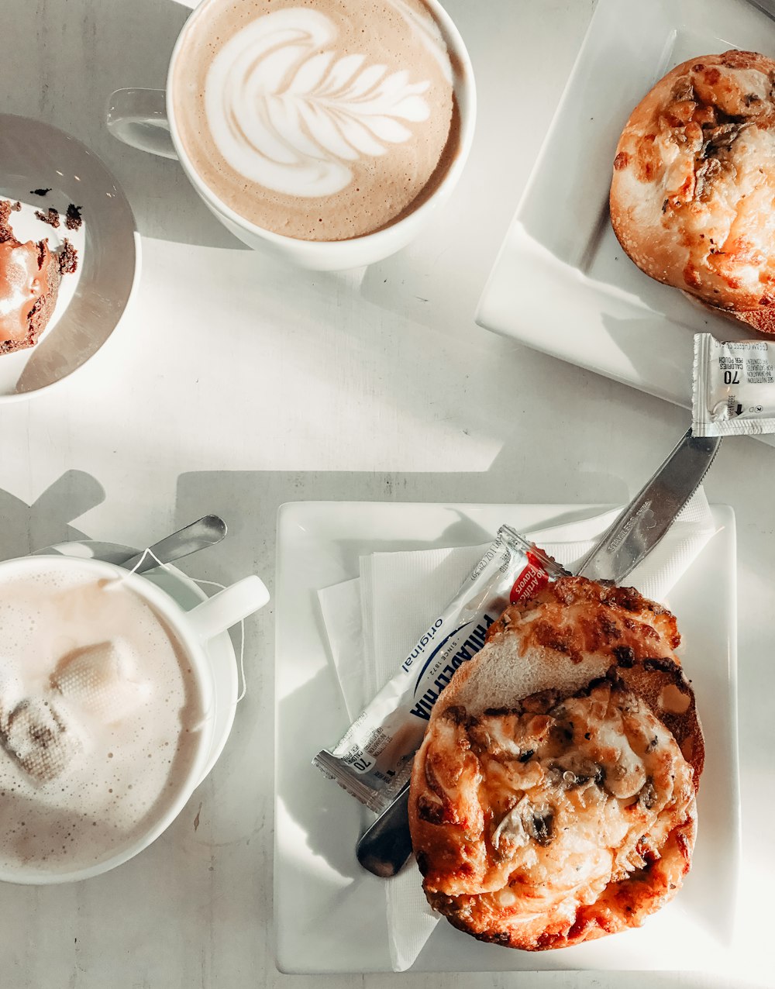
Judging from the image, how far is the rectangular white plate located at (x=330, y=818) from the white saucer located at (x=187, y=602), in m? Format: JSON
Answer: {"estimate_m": 0.10}
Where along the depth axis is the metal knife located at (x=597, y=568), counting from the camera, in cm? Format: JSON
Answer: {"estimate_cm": 54}
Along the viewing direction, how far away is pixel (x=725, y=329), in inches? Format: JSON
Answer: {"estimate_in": 22}
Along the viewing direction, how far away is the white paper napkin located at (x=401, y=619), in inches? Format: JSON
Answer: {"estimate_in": 21}
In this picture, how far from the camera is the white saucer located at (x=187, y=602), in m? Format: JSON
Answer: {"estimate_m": 0.54}
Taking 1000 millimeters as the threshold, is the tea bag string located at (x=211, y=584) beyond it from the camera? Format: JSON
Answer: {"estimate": false}
